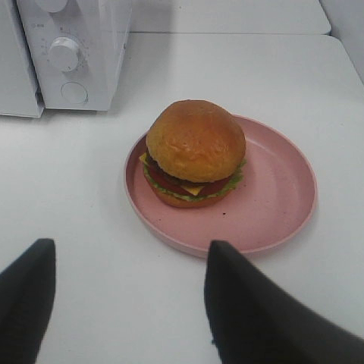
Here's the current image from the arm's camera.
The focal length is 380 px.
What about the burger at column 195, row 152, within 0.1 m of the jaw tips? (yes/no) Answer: No.
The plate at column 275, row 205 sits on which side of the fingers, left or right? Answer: Right.
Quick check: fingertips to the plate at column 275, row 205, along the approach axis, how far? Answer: ~0.266 m.
